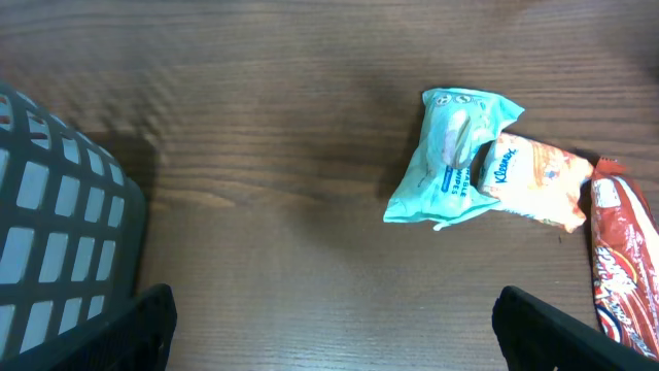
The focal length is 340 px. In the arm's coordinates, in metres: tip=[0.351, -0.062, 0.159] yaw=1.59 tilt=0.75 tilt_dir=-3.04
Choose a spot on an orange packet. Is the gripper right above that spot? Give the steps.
Orange packet: pixel (535, 180)
Going straight down, the gripper lands at: (346, 293)
Error right in the picture ≈ 0.134 m
Error up in the picture ≈ 0.077 m
Picture right, in the arm's axes = (cos(yaw), sin(yaw)) = (cos(1.59), sin(1.59)) = (-0.019, 1.000)
Picture up, in the arm's axes = (-sin(yaw), cos(yaw)) = (-1.000, -0.019)
Move = error right × picture right + error up × picture up = 0.134 × (-0.019, 1.000) + 0.077 × (-1.000, -0.019) = (-0.080, 0.133) m
Target = tip + move = (0.351, -0.062) + (-0.080, 0.133) = (0.271, 0.071) m
Length of the move = √((-0.080)² + 0.133²) = 0.155 m
Lined up (within 0.02 m)? 0.155 ≥ 0.02, so no
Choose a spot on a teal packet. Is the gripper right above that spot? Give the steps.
Teal packet: pixel (448, 160)
Going straight down, the gripper lands at: (346, 293)
Error right in the picture ≈ 0.072 m
Error up in the picture ≈ 0.091 m
Picture right, in the arm's axes = (cos(yaw), sin(yaw)) = (cos(1.59), sin(1.59)) = (-0.019, 1.000)
Picture up, in the arm's axes = (-sin(yaw), cos(yaw)) = (-1.000, -0.019)
Move = error right × picture right + error up × picture up = 0.072 × (-0.019, 1.000) + 0.091 × (-1.000, -0.019) = (-0.092, 0.070) m
Target = tip + move = (0.351, -0.062) + (-0.092, 0.070) = (0.259, 0.008) m
Length of the move = √((-0.092)² + 0.070²) = 0.116 m
Lined up (within 0.02 m)? 0.116 ≥ 0.02, so no
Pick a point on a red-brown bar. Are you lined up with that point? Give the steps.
Red-brown bar: pixel (623, 269)
Going straight down, the gripper lands at: (346, 293)
Error right in the picture ≈ 0.195 m
Error up in the picture ≈ 0.018 m
Picture right, in the arm's axes = (cos(yaw), sin(yaw)) = (cos(1.59), sin(1.59)) = (-0.019, 1.000)
Picture up, in the arm's axes = (-sin(yaw), cos(yaw)) = (-1.000, -0.019)
Move = error right × picture right + error up × picture up = 0.195 × (-0.019, 1.000) + 0.018 × (-1.000, -0.019) = (-0.022, 0.195) m
Target = tip + move = (0.351, -0.062) + (-0.022, 0.195) = (0.329, 0.133) m
Length of the move = √((-0.022)² + 0.195²) = 0.196 m
Lined up (within 0.02 m)? 0.196 ≥ 0.02, so no
